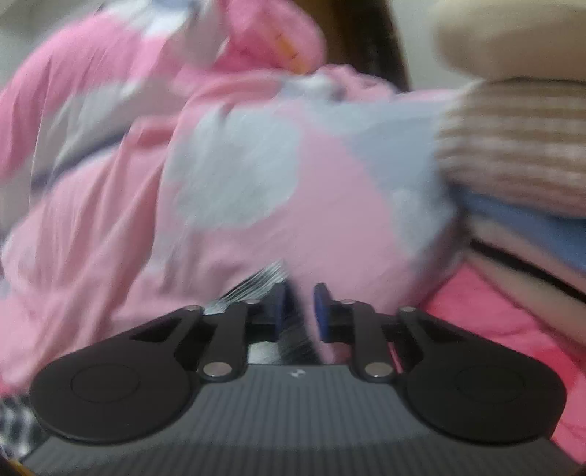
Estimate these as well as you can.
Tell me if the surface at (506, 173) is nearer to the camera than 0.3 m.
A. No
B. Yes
B
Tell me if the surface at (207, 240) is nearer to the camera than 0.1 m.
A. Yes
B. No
B
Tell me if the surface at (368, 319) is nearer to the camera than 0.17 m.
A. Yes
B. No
A
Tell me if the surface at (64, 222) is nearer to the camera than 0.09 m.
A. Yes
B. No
B
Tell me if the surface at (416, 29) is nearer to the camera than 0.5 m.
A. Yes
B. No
B
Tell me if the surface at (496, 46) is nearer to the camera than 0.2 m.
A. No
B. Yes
B
